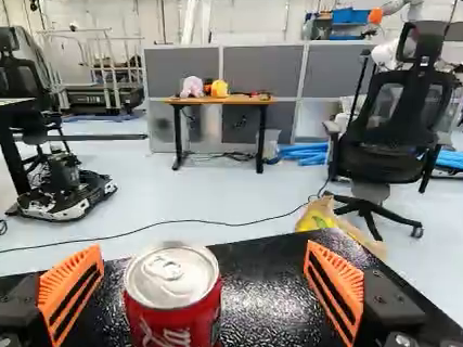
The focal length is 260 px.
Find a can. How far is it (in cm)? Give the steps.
Location: (172, 284)
Endpoints: (130, 329), (218, 329)
Span in the image = 218 - 130 = 88 px
Physical span ~ 5.1 cm
Distance = focal length * physical span / span in the image = 260 * 5.1 / 88 = 15.1 cm
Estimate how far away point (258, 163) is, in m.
2.622
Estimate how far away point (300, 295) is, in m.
0.268
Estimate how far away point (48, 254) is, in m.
1.514
